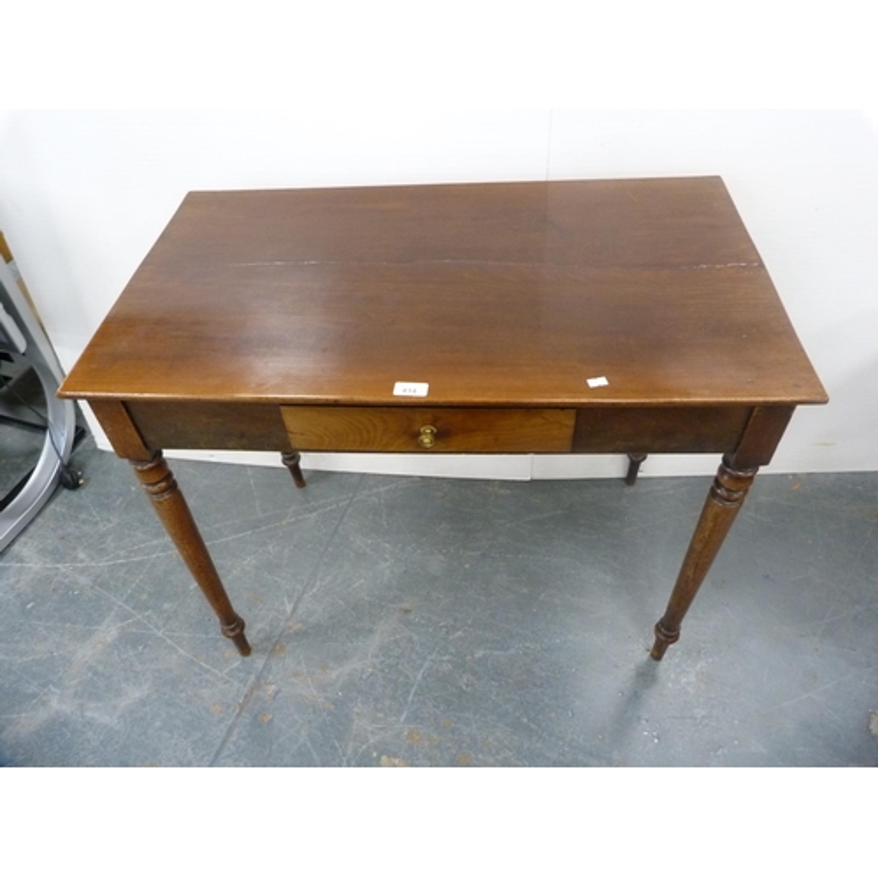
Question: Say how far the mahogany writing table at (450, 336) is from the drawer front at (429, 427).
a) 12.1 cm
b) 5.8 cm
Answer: a

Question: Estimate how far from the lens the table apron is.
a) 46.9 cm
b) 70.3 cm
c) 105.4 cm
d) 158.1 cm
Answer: c

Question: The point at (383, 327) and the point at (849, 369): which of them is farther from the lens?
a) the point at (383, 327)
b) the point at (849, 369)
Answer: b

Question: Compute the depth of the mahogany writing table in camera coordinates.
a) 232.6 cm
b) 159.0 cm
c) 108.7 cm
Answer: c

